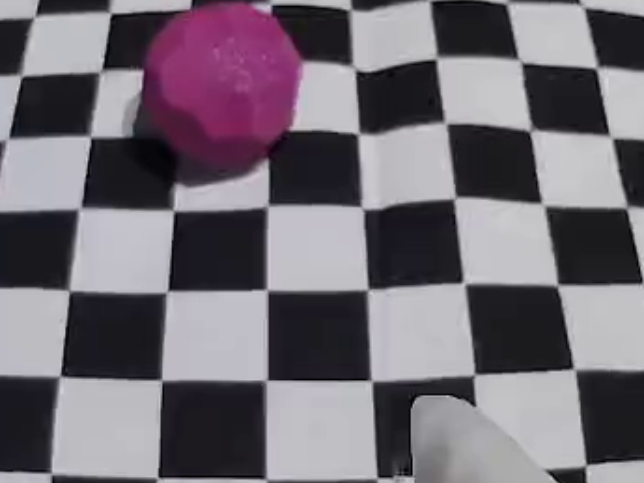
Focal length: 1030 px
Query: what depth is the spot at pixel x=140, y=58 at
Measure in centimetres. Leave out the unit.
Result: 23.8
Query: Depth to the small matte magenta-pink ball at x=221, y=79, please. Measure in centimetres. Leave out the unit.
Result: 19.7
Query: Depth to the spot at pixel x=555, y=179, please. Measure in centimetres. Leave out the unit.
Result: 22.2
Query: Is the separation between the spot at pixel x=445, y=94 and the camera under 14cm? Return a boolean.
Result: false
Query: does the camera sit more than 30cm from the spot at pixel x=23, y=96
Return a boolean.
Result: false
